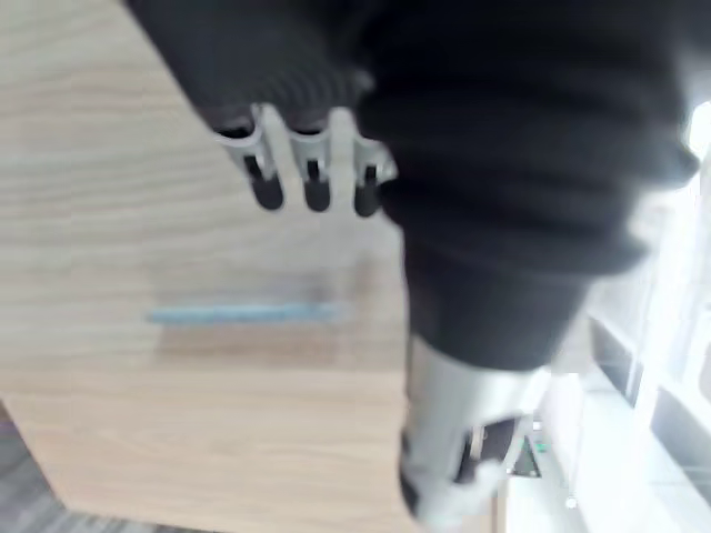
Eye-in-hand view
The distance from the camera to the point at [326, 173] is 17.7cm.
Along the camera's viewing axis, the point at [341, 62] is 6.1cm out.
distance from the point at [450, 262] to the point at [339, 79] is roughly 4.1cm
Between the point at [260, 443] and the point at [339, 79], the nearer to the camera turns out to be the point at [339, 79].
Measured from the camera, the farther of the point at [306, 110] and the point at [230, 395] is the point at [230, 395].
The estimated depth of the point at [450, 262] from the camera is 6.2cm.
